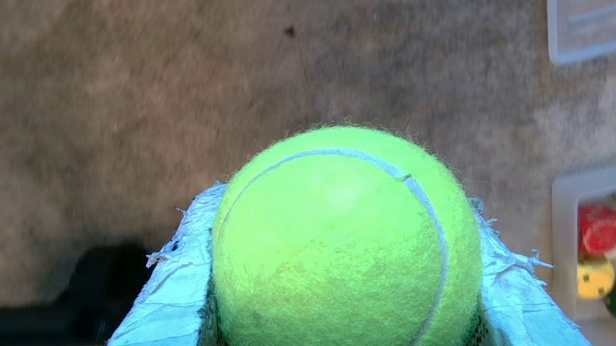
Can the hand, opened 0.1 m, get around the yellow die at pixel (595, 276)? Yep
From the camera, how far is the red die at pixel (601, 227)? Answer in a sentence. The camera is 0.488 m from the red die at pixel (601, 227).
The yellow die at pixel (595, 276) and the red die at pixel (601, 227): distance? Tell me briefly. Around 0.072 m.
